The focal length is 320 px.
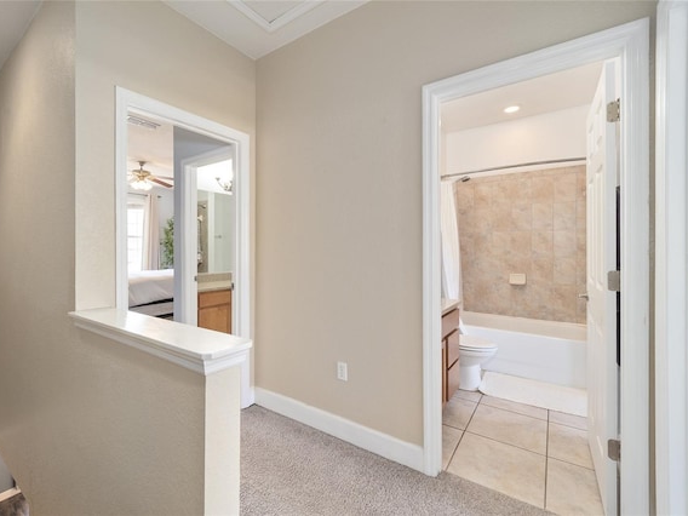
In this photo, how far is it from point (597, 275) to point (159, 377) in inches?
80.0

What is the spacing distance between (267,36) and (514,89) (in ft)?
6.78

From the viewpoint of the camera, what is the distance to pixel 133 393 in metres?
1.19

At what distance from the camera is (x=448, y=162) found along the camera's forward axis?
3.84 meters

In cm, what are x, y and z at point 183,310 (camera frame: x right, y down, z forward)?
(-157, 52, 309)

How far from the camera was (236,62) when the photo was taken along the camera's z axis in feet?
7.85

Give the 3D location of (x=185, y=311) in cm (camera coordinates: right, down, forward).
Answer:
(-154, 53, 308)

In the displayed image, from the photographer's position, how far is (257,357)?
99.0 inches

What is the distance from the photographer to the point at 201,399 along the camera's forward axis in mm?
910

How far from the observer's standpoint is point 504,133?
3482 mm

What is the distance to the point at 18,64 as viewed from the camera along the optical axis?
7.22 feet

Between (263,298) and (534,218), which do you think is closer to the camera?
(263,298)

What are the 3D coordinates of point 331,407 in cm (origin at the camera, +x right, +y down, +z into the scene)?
(-8, 99, 210)

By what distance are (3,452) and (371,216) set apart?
3.37 meters

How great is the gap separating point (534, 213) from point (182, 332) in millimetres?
3914

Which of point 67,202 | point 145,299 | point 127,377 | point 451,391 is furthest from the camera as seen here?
point 145,299

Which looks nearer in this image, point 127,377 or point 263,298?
point 127,377

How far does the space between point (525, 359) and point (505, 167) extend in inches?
79.2

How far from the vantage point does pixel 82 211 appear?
1.58 m

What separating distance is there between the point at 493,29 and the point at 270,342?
236cm

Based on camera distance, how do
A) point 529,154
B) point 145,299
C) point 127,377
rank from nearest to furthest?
point 127,377, point 529,154, point 145,299

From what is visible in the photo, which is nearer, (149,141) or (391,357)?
(391,357)

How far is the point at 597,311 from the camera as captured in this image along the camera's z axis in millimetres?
1633
